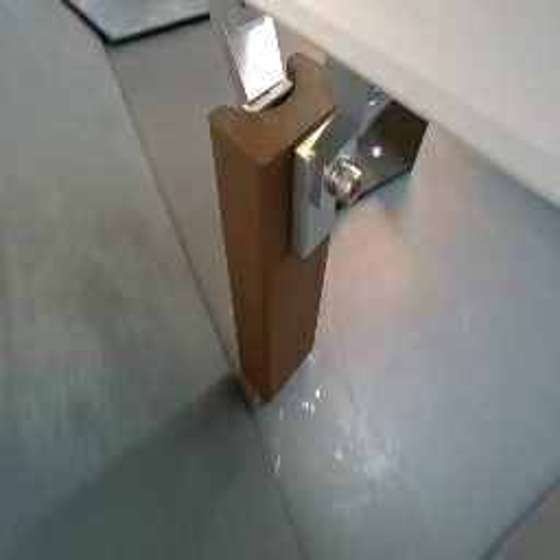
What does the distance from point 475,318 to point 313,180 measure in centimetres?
20.0

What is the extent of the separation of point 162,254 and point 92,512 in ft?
0.468

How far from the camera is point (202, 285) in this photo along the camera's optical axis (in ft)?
0.870

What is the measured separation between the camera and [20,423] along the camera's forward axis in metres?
0.126

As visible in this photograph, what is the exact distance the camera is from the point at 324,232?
0.509ft

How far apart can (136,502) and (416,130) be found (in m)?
0.300

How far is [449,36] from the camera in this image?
6.3 cm

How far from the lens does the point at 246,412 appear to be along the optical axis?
21.3cm

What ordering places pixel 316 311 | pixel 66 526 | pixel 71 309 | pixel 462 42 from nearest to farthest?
1. pixel 462 42
2. pixel 66 526
3. pixel 71 309
4. pixel 316 311

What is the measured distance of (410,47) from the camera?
0.223 feet

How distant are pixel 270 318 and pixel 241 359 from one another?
6.2 cm

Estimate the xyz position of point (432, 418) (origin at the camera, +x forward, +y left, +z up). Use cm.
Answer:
(22.5, -10.5, -6.9)

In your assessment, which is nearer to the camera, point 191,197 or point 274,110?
point 274,110

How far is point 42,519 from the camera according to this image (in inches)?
4.54

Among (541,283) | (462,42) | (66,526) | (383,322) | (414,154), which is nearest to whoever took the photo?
(462,42)

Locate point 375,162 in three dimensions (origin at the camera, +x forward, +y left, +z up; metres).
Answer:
(0.322, -0.096, 0.083)

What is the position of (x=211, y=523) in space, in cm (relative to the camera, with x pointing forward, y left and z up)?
(15.5, 2.9, -8.4)

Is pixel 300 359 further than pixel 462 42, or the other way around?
pixel 300 359

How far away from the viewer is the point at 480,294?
27.0 centimetres

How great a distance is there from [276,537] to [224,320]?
0.115 metres

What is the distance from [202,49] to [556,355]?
0.421 meters

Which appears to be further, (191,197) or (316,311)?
(191,197)

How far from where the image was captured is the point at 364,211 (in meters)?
0.305
